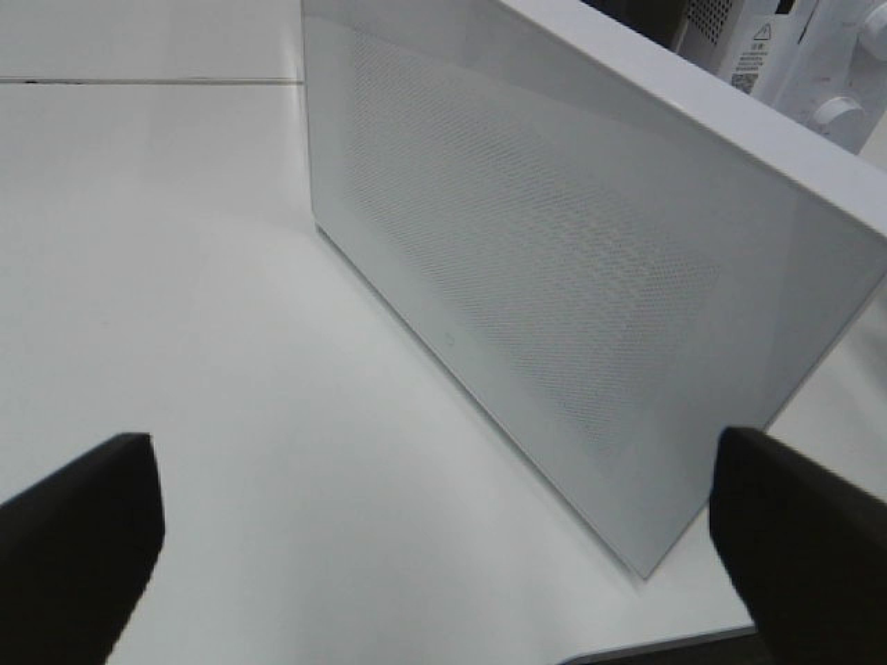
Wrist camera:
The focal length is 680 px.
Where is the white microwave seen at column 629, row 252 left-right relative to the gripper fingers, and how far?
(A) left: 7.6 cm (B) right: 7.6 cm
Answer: (B) right: 7.6 cm
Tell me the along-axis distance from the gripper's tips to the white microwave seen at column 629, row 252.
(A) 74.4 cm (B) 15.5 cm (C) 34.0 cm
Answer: (B) 15.5 cm
